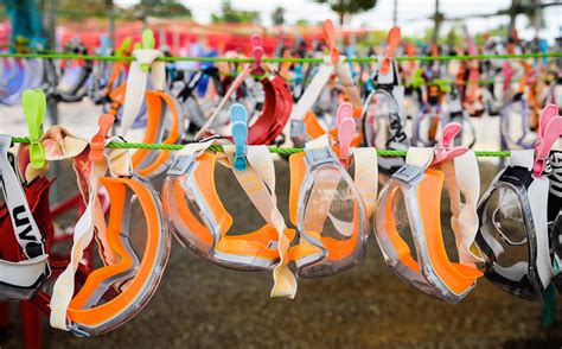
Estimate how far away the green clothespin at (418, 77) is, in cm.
150.3
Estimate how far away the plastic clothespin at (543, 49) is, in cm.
168.4
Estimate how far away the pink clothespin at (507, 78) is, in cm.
173.5
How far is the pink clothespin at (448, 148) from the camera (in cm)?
67.1
